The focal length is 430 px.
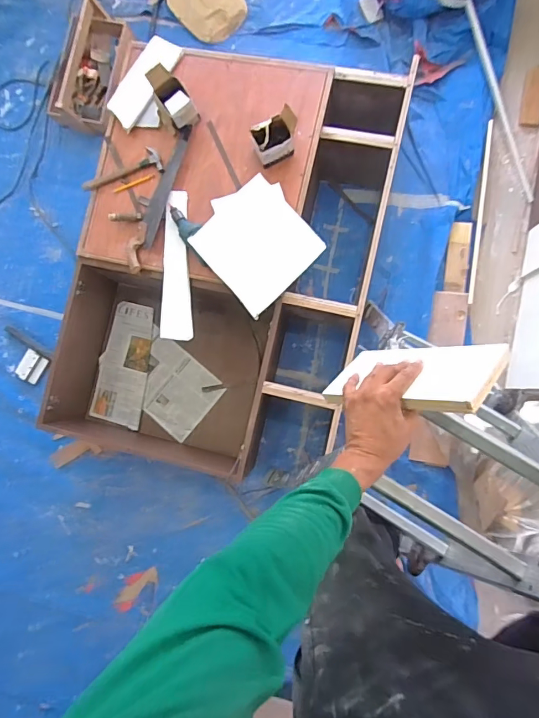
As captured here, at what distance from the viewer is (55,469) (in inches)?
75.39

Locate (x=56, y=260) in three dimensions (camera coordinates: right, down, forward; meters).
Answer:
(-0.955, -0.443, 1.927)

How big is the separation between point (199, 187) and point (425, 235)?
90.3 centimetres

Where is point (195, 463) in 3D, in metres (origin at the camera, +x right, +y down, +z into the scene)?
(-0.312, 0.441, 1.815)

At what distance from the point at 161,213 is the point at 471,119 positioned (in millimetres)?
1277

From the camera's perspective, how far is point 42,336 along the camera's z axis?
1916 mm

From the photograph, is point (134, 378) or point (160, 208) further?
point (134, 378)

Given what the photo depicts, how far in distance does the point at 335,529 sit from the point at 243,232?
3.906ft

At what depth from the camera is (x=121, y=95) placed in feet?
4.888

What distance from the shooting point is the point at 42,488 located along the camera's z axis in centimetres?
192.9

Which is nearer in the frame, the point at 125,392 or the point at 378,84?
the point at 378,84

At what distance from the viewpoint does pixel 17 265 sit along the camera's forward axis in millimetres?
1926

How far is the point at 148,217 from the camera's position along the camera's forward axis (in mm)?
1539

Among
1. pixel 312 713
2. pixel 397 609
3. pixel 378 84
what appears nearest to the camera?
pixel 312 713

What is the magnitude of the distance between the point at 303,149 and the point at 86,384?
1.289 meters

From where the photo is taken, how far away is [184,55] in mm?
1536

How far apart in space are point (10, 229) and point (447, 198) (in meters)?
1.902

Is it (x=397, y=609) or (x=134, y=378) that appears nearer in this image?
(x=397, y=609)

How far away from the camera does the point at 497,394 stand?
46.72 inches

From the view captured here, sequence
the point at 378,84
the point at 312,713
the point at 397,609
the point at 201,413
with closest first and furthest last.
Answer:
the point at 312,713
the point at 397,609
the point at 378,84
the point at 201,413

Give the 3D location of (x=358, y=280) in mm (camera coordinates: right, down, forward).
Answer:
(366, -323, 1769)

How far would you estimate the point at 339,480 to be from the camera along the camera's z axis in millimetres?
499

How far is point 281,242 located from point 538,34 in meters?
1.389
